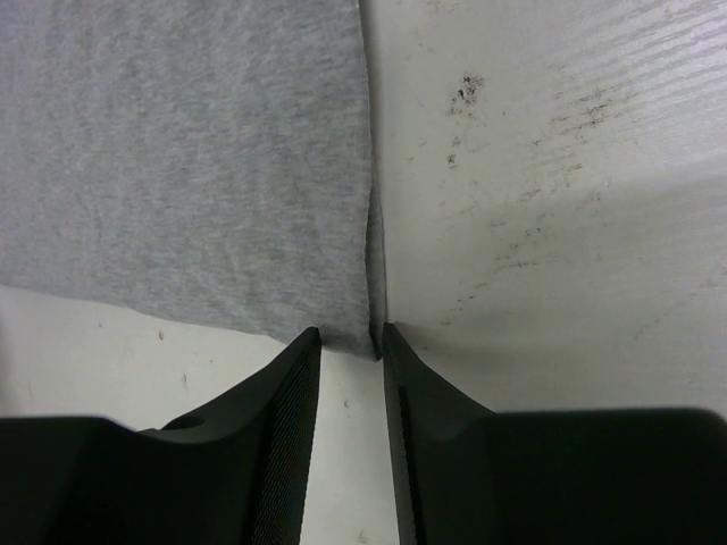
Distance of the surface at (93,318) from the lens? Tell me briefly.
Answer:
That's 28.0 cm.
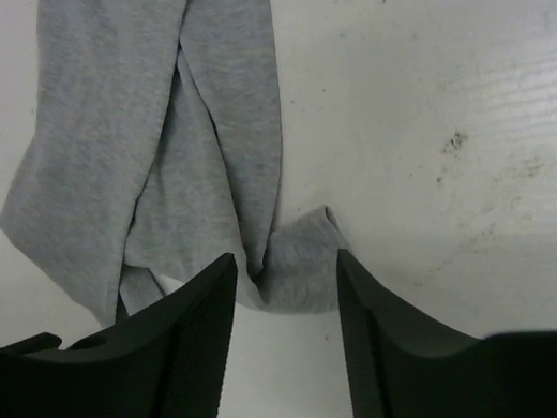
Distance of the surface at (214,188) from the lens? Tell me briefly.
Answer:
That's 24.3 cm.
